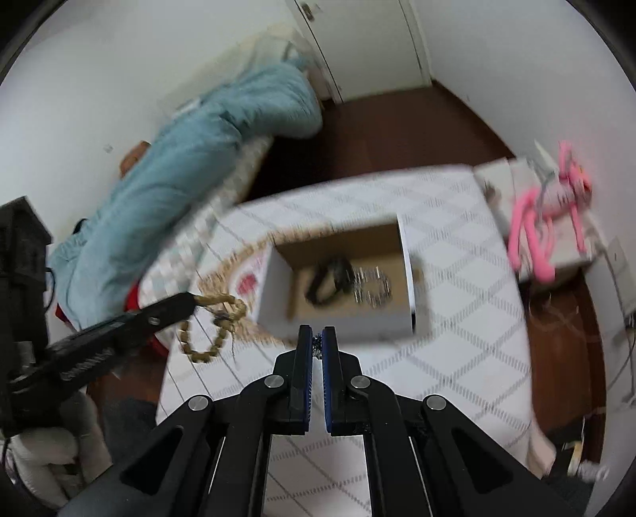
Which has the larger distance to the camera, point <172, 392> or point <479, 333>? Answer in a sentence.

I'd go with point <172, 392>.

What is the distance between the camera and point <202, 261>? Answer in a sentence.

Its depth is about 0.501 m.

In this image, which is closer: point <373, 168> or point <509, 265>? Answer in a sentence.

Point <509, 265> is nearer.

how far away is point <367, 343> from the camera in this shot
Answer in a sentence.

It's about 0.283 m away.

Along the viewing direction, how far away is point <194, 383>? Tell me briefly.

Looks like 0.340 m.

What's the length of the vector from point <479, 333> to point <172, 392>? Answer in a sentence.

That's roughly 0.483 m.

